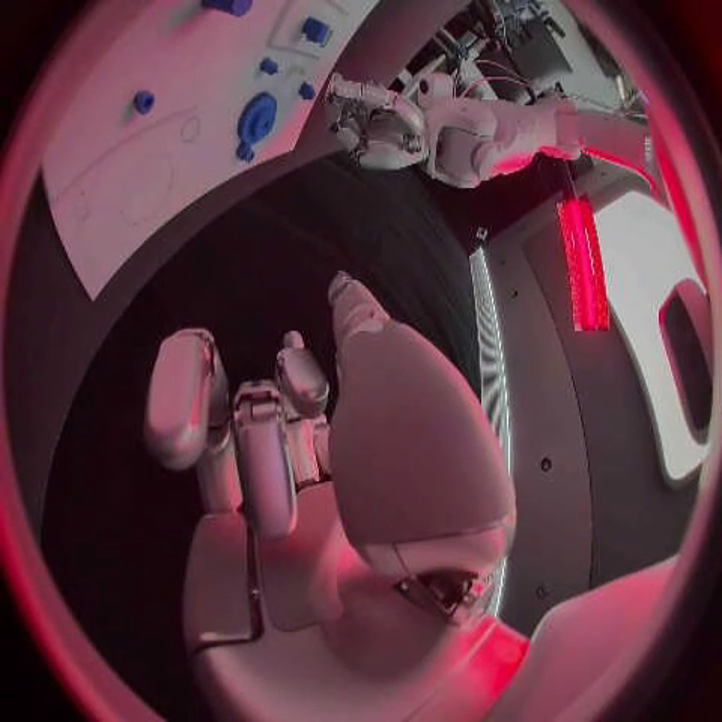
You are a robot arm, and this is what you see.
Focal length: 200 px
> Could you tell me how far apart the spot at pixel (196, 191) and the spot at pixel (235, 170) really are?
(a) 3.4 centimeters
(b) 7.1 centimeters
b
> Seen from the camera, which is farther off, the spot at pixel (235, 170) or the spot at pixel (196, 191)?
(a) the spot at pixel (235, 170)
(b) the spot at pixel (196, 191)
a
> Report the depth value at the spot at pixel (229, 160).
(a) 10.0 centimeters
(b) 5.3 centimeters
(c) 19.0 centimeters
c
